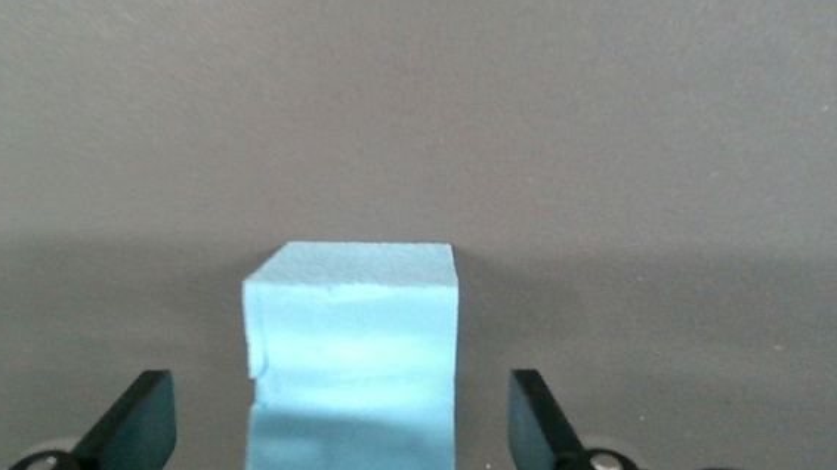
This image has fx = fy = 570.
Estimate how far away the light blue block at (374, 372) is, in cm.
15.4
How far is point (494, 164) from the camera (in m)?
0.205
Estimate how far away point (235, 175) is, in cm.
21.0
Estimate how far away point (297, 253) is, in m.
0.196
